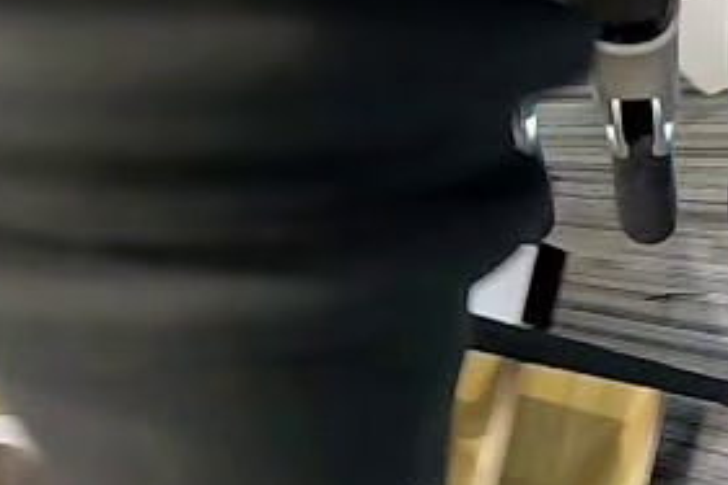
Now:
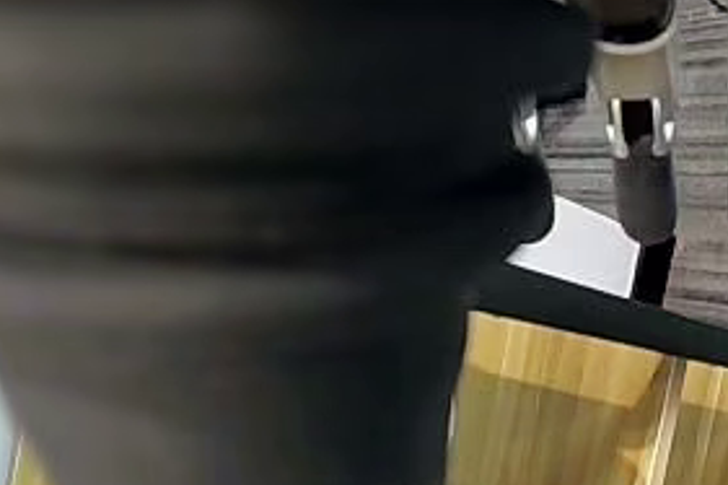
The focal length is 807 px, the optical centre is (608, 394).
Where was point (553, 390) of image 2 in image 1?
hidden
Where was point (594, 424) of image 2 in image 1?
hidden
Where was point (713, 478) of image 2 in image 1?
[572, 469]
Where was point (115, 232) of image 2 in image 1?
on the gripper
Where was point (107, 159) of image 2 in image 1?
on the gripper
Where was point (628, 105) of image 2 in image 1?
on the gripper
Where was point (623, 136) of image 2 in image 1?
on the gripper
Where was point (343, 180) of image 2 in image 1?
on the gripper
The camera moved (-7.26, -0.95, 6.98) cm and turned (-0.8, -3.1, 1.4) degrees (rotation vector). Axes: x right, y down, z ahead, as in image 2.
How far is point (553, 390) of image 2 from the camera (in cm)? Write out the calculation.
Same point in image 1: hidden, so can't triangulate
Depth by eye: about 49.0 cm
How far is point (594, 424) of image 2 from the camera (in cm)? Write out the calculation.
Same point in image 1: hidden, so can't triangulate
Depth by eye: about 47.8 cm
